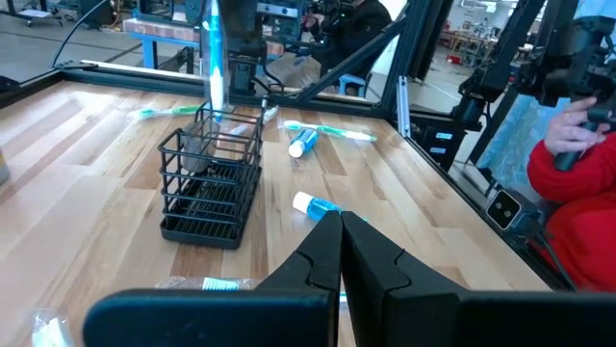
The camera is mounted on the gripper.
Out of point (404, 25) and point (389, 278), which one is the farther away? point (404, 25)
How much farther from the viewer is point (19, 46) than point (357, 199)? Round it. 248 cm
Give me the depth of point (27, 327). Round it. 23 cm
Please tell me the depth of point (414, 66) as seen from the camera. Round it. 85 cm
Give me the depth of point (356, 153). Round it. 61 cm
